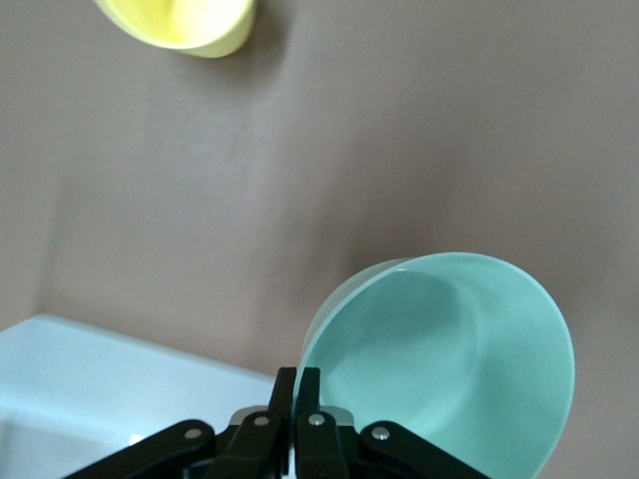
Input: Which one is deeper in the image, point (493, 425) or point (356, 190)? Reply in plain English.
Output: Of point (356, 190) and point (493, 425), the more distant from the viewpoint is point (356, 190).
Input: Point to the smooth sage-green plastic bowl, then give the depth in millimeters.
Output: (449, 368), 219 millimeters
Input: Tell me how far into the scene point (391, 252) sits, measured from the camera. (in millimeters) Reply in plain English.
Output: The camera is separated from point (391, 252) by 286 millimeters.
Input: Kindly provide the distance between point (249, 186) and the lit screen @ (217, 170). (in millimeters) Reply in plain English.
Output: This photo doesn't show any lit screen.
